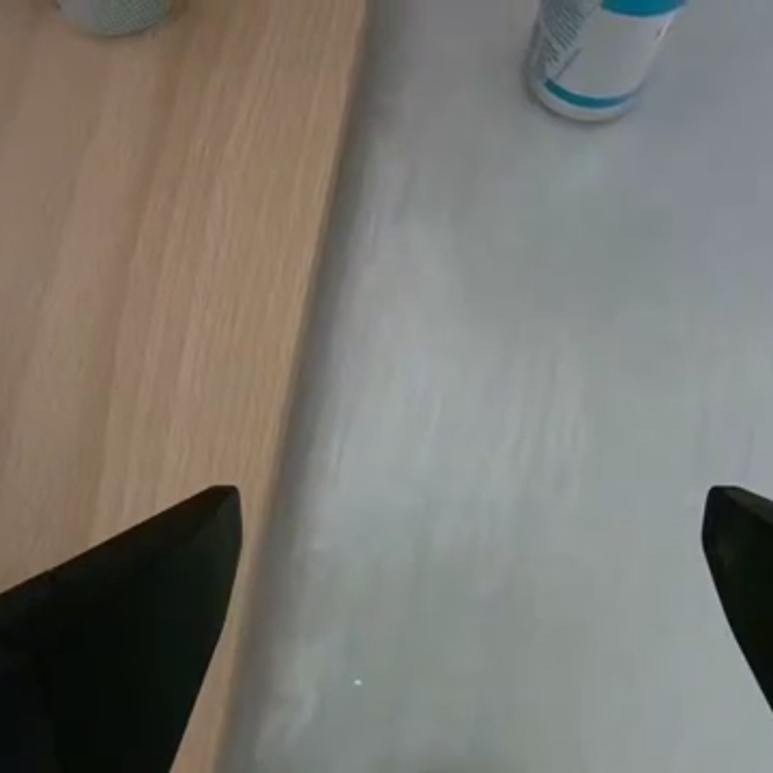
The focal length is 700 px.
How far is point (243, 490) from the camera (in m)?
0.22
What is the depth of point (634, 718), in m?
0.25
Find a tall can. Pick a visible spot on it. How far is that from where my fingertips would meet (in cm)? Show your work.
Where the fingertips would meet: pixel (467, 515), depth ≈ 11.0 cm
Tall can: pixel (595, 35), depth ≈ 25.2 cm
Ahead = object depth - fingertip depth = 25.2 - 11.0 = 14.2 cm
Right of the fingertips ≈ 6.0 cm
Down from the fingertips ≈ -15.0 cm
Total distance = sqrt(ahead^2 + right^2 + down^2) = sqrt(14.2^2 + 6.0^2 + (-15.0)^2) = 21.5 cm
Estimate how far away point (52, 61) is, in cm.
25.0
